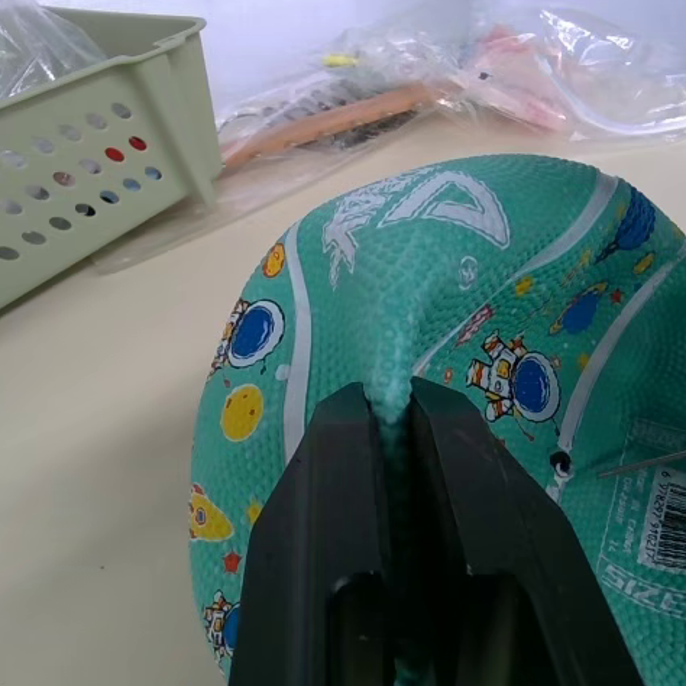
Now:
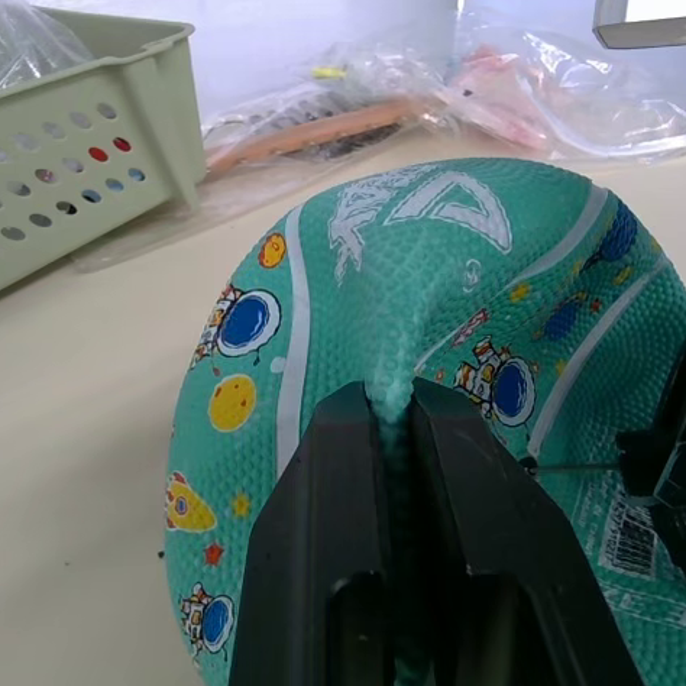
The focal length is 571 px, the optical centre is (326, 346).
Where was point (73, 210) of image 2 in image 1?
[91, 212]
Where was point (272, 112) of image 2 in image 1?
[285, 103]
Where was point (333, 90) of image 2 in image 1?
[346, 78]
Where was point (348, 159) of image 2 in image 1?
[363, 149]
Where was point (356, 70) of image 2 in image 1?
[369, 56]
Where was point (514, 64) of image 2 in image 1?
[531, 44]
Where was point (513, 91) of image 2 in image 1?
[531, 72]
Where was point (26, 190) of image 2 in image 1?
[45, 193]
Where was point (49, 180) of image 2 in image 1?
[67, 182]
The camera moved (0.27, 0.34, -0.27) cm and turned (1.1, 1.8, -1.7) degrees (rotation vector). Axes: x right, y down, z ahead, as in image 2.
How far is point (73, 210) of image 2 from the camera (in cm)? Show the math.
In image 1: (91, 212)
Lens distortion: small
With the camera's turn undone = (91, 212) rotated by (-1.1, -1.8, 1.7) degrees = (75, 215)
Disparity in y = 215 - 210 = 5 px, too small to triangulate
Depth by eye ≈ 32.7 cm
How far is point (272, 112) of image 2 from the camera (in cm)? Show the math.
In image 1: (285, 103)
Lens distortion: small
With the camera's turn undone = (285, 103) rotated by (-1.1, -1.8, 1.7) degrees = (274, 114)
Disparity in x = 274 - 272 = 2 px, too small to triangulate
Depth by eye ≈ 53.5 cm
